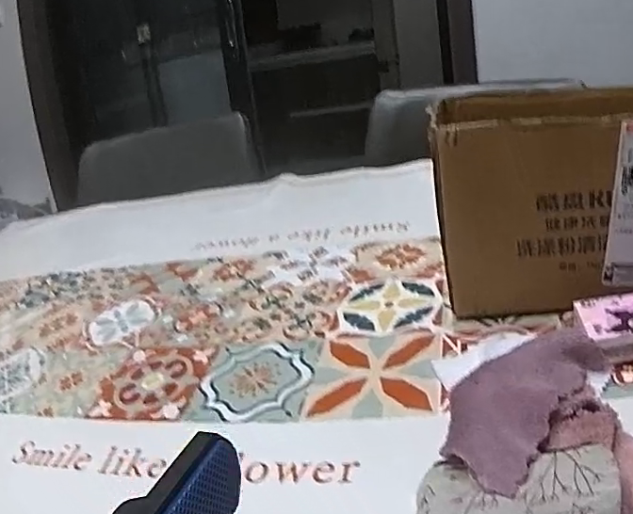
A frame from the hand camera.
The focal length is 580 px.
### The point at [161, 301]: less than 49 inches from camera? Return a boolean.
true

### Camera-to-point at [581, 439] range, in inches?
10.5 inches

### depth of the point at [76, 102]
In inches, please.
78.8 inches

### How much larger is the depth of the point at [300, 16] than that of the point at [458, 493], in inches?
133.2 inches

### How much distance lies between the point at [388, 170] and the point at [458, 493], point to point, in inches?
25.7 inches

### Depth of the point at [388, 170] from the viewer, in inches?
33.9 inches

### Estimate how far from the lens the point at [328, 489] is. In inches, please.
11.9 inches

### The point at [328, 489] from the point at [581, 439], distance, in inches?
5.5 inches

